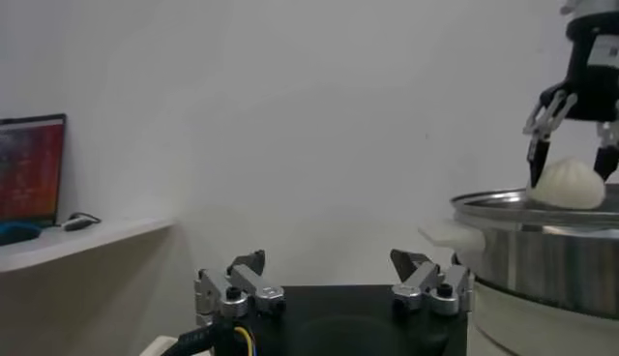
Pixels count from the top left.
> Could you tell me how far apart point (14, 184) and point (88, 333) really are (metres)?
0.380 meters.
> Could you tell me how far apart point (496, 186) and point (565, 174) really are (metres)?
0.253 meters.
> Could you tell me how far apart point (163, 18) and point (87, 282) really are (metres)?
0.625 meters.
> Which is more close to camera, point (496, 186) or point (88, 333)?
Point (496, 186).
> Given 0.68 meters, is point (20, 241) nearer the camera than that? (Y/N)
Y.
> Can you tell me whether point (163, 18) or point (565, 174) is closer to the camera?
Point (565, 174).
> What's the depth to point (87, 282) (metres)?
0.733 meters.
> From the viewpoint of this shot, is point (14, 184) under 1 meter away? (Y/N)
Y.
